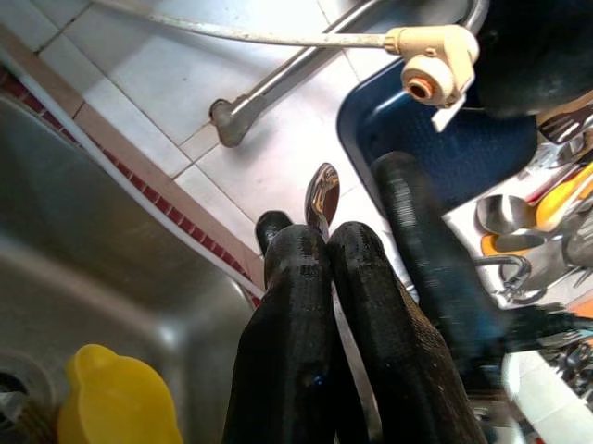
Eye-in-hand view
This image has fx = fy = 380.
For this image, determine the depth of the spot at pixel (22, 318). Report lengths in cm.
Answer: 36.0
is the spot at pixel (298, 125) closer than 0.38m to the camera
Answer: no
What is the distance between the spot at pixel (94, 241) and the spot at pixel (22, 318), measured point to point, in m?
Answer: 0.096
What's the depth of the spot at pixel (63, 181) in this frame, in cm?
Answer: 35.4
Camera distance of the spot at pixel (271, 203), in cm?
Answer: 55.1
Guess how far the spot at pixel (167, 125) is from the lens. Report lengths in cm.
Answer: 44.1
